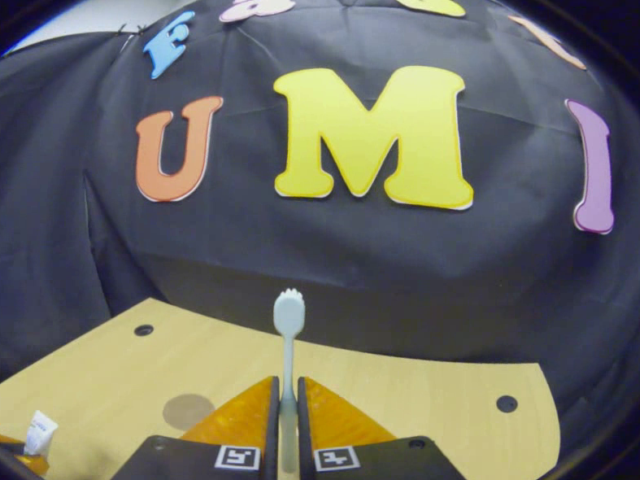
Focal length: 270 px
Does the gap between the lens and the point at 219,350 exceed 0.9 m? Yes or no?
No
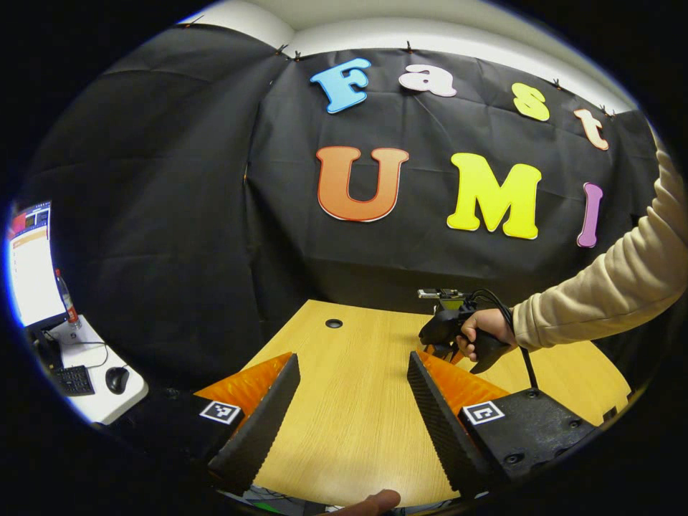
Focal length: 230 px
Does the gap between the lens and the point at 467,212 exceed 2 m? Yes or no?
No
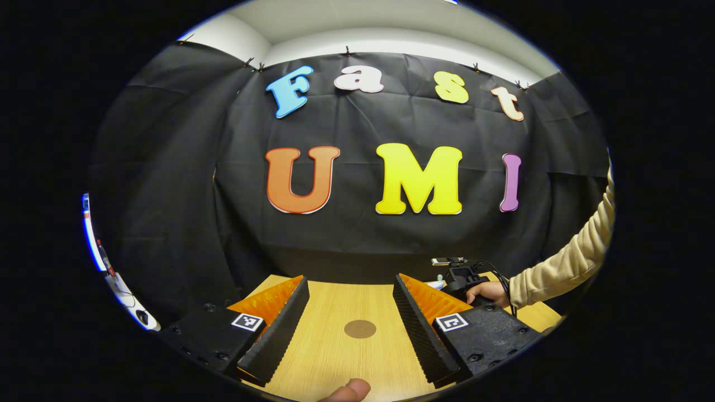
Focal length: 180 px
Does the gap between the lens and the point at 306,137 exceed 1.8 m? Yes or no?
No
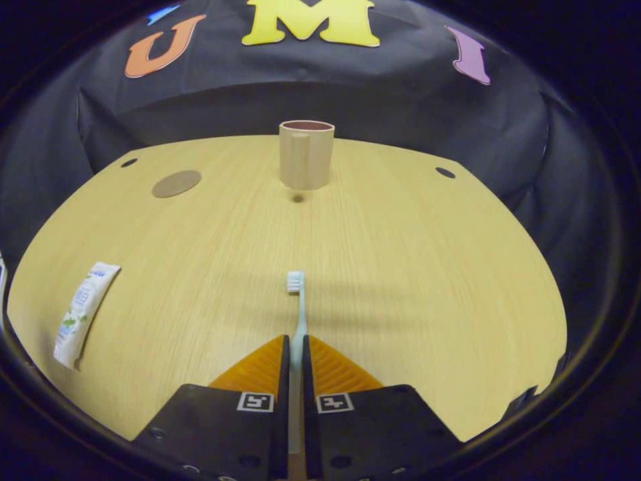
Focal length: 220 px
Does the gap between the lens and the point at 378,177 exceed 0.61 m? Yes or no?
No
